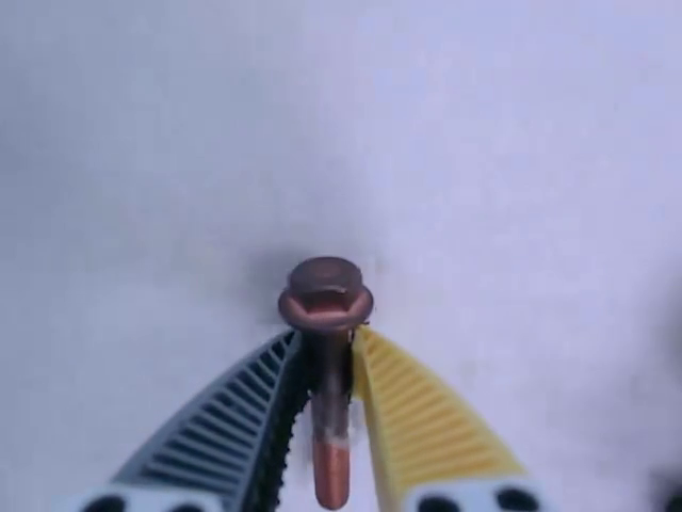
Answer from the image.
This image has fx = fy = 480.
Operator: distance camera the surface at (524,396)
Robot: 148 mm
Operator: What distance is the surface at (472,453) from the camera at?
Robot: 85 mm
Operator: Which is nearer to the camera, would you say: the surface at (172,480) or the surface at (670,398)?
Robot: the surface at (172,480)
